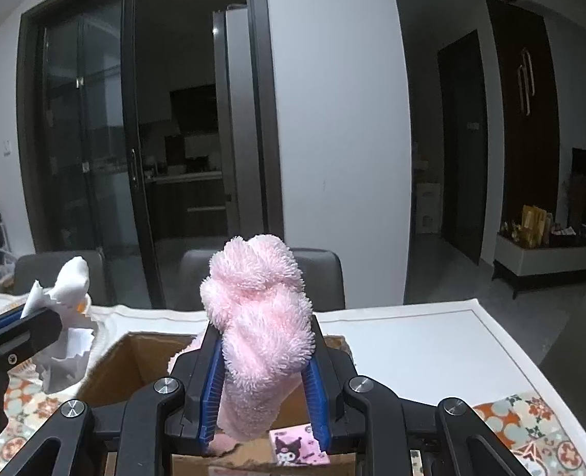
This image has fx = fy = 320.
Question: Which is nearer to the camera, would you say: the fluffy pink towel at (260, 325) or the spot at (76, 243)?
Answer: the fluffy pink towel at (260, 325)

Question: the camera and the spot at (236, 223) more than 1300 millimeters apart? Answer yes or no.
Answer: yes

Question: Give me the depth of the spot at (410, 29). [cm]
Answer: about 273.1 centimeters

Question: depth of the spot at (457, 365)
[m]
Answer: about 0.426 meters

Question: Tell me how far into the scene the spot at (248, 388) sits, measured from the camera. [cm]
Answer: about 8.4 centimeters

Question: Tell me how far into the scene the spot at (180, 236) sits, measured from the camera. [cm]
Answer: about 341.2 centimeters

